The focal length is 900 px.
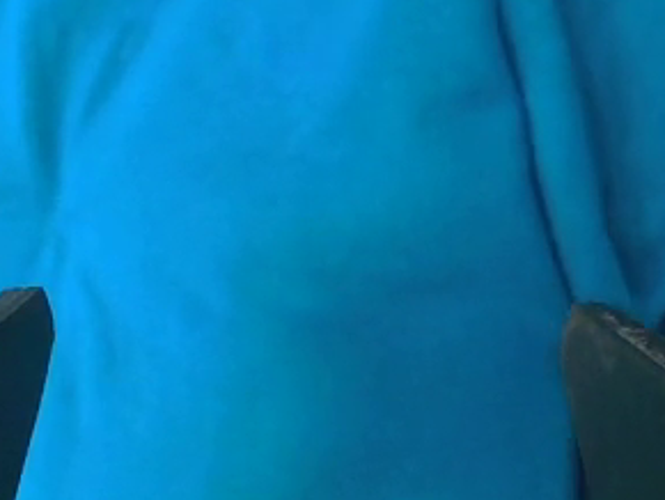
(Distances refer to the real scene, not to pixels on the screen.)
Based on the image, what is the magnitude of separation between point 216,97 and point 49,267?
78mm

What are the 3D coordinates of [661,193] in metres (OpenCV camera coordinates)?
(0.057, -0.010, 0.156)

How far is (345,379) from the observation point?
0.171 metres

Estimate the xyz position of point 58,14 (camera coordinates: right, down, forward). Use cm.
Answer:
(-7.6, -6.5, 24.6)

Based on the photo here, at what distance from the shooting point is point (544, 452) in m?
0.156

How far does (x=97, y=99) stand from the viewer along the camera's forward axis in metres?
0.241

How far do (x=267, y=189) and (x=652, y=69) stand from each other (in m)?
0.079

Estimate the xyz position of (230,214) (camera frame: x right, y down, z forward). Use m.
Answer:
(-0.022, -0.008, 0.193)

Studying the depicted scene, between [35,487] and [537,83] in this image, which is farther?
[35,487]

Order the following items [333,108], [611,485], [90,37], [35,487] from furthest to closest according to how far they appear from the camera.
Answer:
[90,37] → [35,487] → [333,108] → [611,485]

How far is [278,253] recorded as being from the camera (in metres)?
0.182

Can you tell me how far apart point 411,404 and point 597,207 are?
49 millimetres

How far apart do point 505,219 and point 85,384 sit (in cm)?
11.5

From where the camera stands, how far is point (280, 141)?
18.8cm

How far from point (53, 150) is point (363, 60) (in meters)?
0.115

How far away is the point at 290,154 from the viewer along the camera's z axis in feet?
0.608

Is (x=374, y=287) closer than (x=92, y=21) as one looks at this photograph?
Yes

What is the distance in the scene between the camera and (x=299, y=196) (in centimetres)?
18.1

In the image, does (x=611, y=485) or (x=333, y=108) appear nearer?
(x=611, y=485)

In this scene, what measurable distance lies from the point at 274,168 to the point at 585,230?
6.6cm

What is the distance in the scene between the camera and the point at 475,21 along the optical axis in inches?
6.59

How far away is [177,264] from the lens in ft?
0.665

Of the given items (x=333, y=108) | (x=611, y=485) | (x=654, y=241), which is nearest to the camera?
(x=611, y=485)
